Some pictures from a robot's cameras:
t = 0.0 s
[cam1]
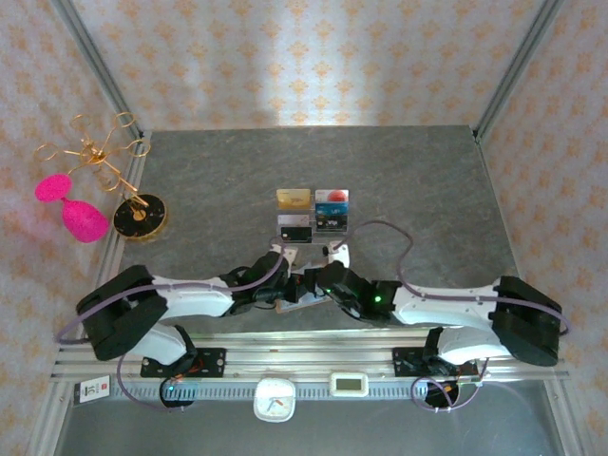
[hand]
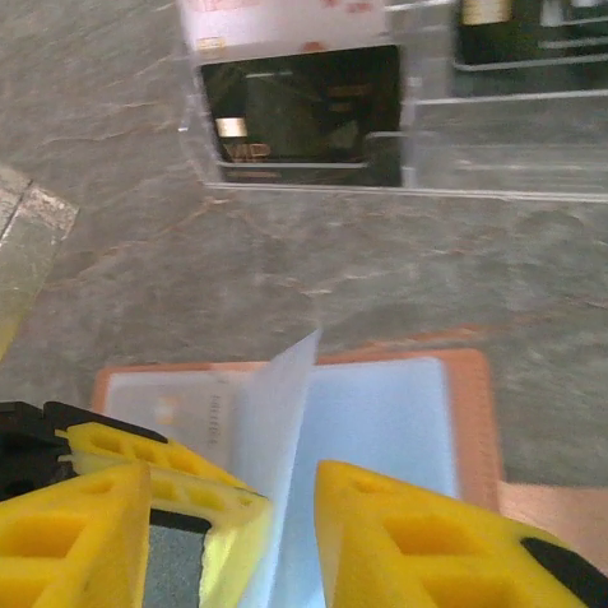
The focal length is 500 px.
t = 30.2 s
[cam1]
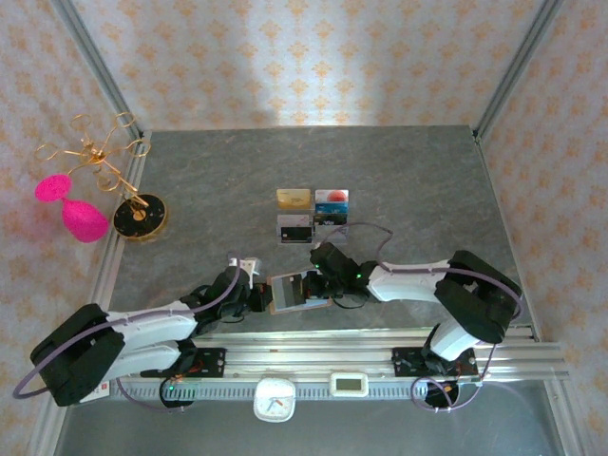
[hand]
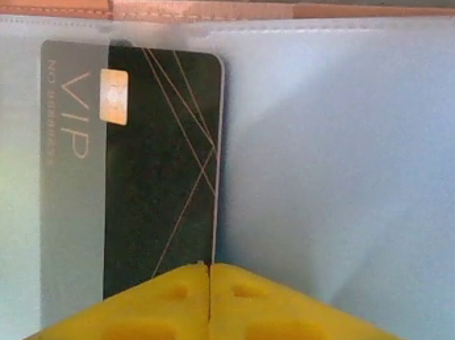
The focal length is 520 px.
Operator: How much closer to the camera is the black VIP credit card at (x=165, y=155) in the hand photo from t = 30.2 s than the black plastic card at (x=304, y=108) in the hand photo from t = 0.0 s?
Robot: 3.8 inches
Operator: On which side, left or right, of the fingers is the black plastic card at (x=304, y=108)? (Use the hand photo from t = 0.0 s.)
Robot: right
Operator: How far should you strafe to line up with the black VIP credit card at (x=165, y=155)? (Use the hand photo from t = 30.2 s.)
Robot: left 0.4 inches
